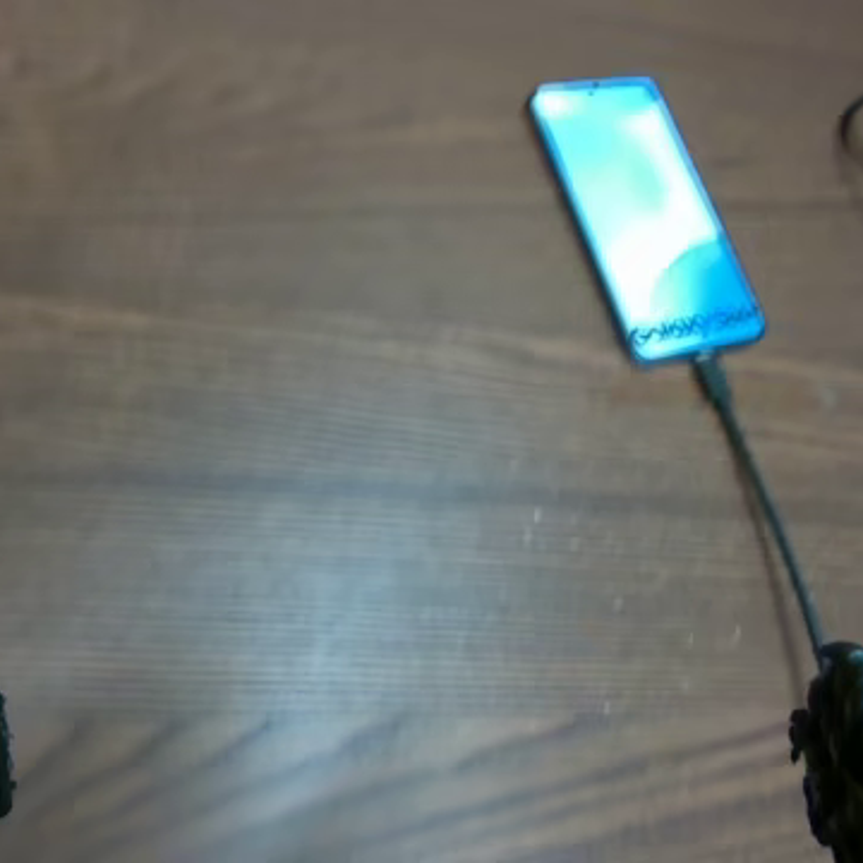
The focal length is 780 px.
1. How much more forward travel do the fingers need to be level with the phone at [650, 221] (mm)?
Around 320 mm
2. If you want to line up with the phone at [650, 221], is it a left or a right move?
Right
